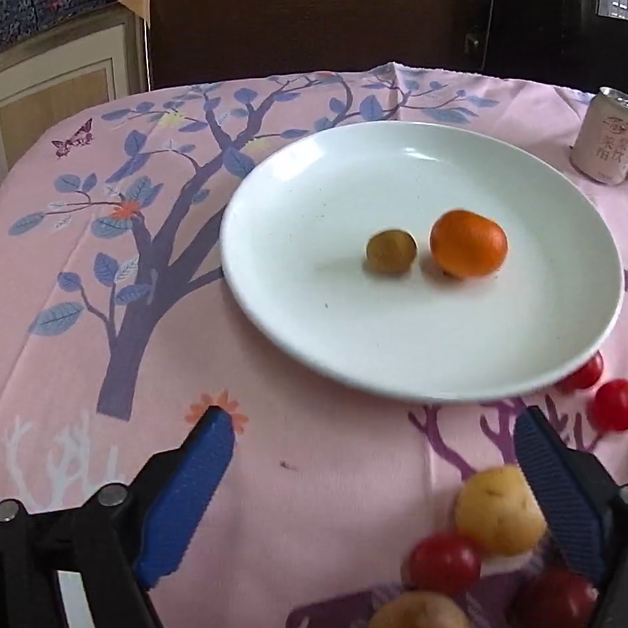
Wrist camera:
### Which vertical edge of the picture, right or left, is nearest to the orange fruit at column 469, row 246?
right

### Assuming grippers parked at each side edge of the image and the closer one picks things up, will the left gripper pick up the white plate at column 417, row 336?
no

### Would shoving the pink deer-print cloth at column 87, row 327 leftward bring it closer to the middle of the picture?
no

